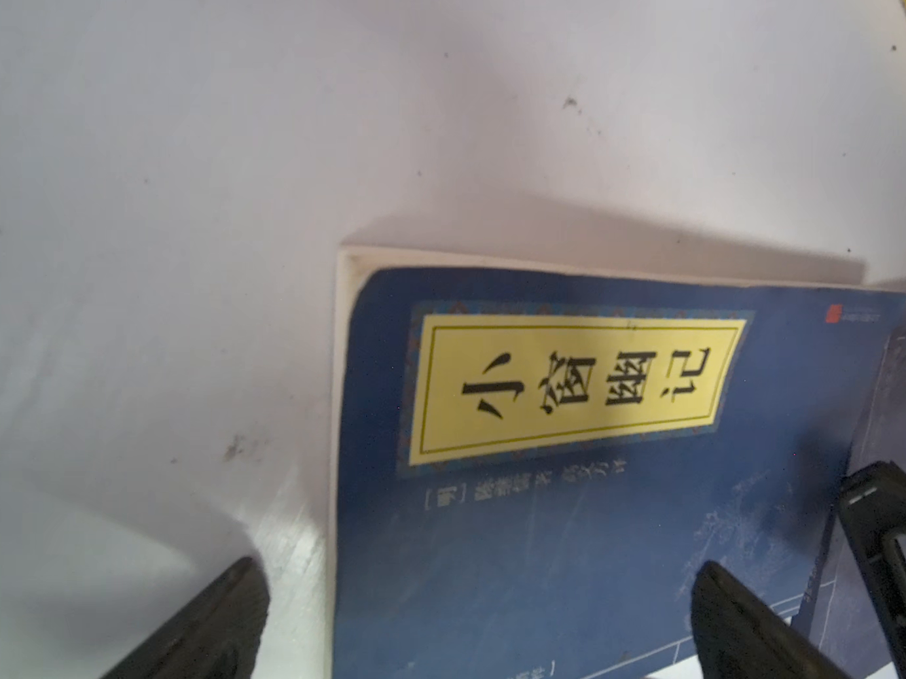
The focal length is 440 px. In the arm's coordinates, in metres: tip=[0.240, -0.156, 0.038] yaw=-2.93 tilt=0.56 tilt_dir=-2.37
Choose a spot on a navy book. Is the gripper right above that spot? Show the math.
Navy book: pixel (590, 432)
Where the gripper would land: (458, 548)
Error right in the image ≈ 0.034 m
Error up in the image ≈ 0.022 m
Image right, in the arm's axes = (cos(yaw), sin(yaw)) = (cos(-2.93), sin(-2.93)) = (-0.978, -0.210)
Image up, in the arm's axes = (-sin(yaw), cos(yaw)) = (0.210, -0.978)
Move = error right × image right + error up × image up = 0.034 × (-0.978, -0.210) + 0.022 × (0.210, -0.978) = (-0.029, -0.029) m
Goal = tip + move = (0.240, -0.156) + (-0.029, -0.029) = (0.211, -0.185) m
Distance to move = √((-0.029)² + (-0.029)²) = 0.041 m
Lined up (within 0.02 m)? 0.041 ≥ 0.02, so no
